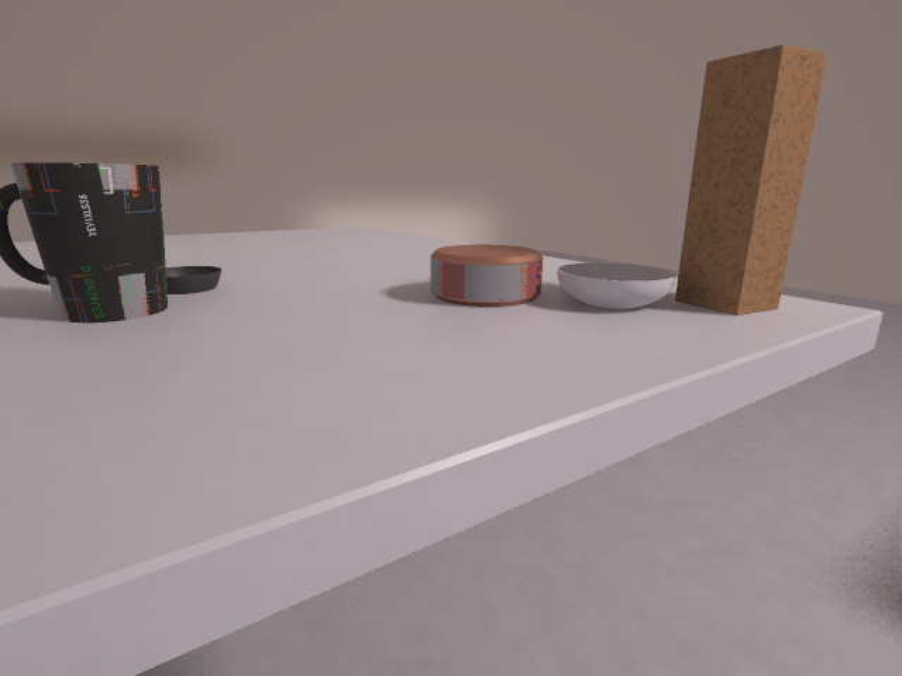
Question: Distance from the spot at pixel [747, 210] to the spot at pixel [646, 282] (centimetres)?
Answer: 8 centimeters

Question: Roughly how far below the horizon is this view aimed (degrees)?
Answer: 17 degrees

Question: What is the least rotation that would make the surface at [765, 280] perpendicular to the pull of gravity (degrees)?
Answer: 90 degrees

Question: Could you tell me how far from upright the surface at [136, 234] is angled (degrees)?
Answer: 5 degrees

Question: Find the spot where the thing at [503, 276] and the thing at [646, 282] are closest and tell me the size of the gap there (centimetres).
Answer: 1 centimeter

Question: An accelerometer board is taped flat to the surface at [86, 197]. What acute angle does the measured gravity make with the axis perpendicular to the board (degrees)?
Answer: 86 degrees

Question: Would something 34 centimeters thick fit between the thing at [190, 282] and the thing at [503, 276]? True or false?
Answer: false

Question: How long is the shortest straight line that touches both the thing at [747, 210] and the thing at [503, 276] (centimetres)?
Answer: 10 centimeters

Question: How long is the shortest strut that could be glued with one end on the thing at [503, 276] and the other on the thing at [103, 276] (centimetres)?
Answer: 18 centimeters

